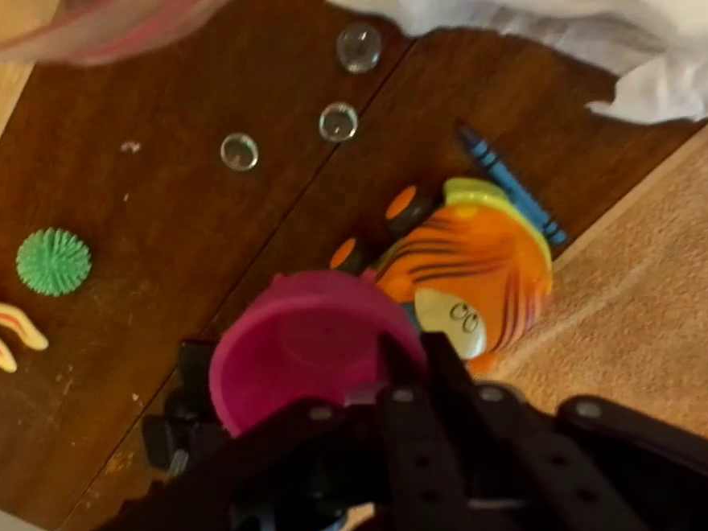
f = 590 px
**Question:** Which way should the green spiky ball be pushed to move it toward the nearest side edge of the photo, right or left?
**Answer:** Left.

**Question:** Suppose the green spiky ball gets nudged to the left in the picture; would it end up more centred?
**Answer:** No.

